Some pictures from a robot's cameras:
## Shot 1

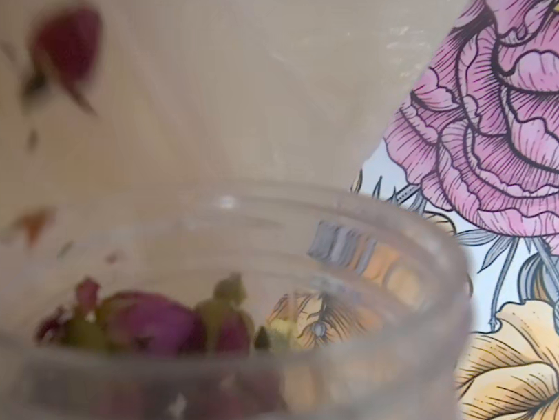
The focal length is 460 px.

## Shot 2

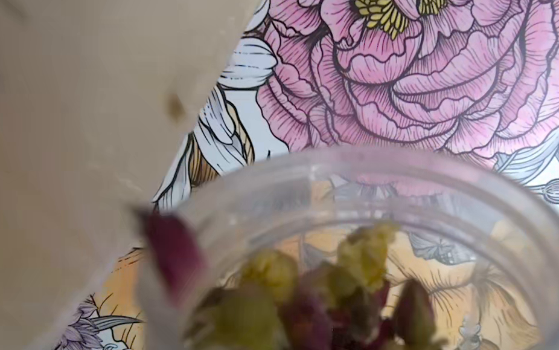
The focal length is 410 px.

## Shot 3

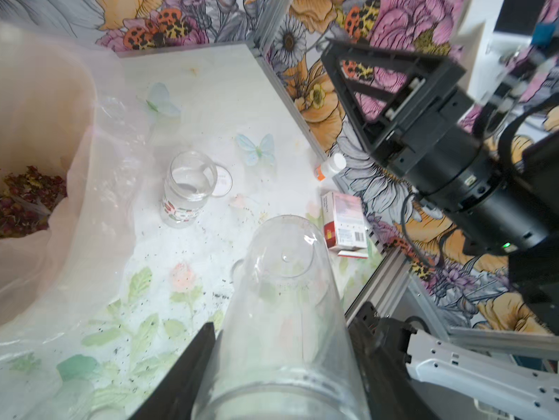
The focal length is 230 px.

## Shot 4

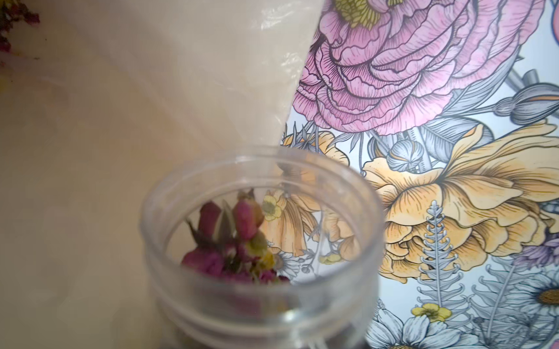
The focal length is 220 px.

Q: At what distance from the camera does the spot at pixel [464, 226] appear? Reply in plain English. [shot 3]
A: The distance from the camera to the spot at pixel [464, 226] is 19.5 cm.
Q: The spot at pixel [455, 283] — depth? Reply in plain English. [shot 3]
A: The distance from the camera to the spot at pixel [455, 283] is 65.0 cm.
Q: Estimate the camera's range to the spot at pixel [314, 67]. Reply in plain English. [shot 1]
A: The spot at pixel [314, 67] has a depth from the camera of 16.4 cm.
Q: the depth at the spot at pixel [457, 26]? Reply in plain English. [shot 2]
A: Looking through the camera, the spot at pixel [457, 26] is about 34.0 cm away.
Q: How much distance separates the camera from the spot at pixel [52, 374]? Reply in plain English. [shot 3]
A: The z-distance from the camera to the spot at pixel [52, 374] is 31.7 cm.
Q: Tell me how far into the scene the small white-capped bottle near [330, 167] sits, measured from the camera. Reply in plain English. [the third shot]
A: The z-distance from the camera to the small white-capped bottle near [330, 167] is 59.6 cm.
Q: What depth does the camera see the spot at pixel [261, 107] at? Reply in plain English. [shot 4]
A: Looking through the camera, the spot at pixel [261, 107] is about 13.9 cm away.
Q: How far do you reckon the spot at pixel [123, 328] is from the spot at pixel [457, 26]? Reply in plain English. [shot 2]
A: From the spot at pixel [123, 328] to the spot at pixel [457, 26] it is 47.8 cm.
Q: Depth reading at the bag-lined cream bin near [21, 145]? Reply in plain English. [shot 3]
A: Along the camera's viewing axis, the bag-lined cream bin near [21, 145] is 26.9 cm out.
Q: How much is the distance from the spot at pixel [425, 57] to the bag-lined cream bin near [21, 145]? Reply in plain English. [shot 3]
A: distance from the spot at pixel [425, 57] to the bag-lined cream bin near [21, 145] is roughly 40.1 cm
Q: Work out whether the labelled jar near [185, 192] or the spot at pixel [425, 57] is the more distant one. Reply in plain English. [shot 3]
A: Between the labelled jar near [185, 192] and the spot at pixel [425, 57], the object deeper in the scene is the labelled jar near [185, 192].
